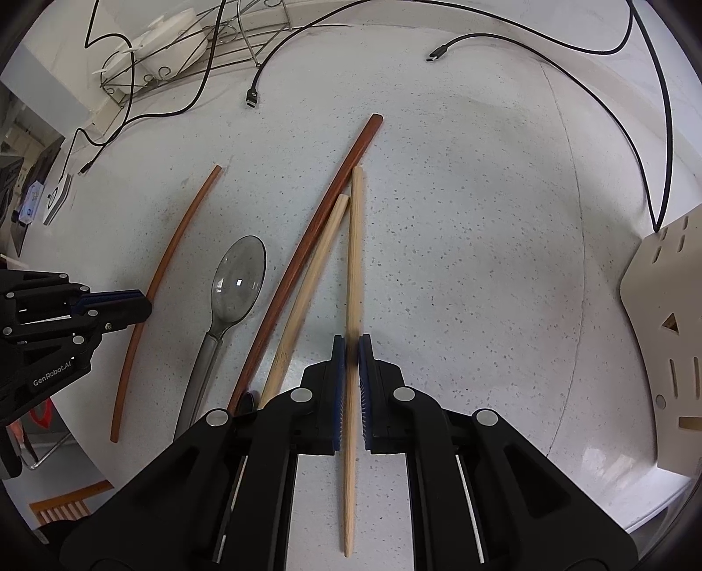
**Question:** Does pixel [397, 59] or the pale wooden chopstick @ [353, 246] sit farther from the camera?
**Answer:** Pixel [397, 59].

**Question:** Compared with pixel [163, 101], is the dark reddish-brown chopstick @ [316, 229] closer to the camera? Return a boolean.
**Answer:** True

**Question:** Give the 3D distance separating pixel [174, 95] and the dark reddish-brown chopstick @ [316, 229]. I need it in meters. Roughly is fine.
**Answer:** 0.29 m.

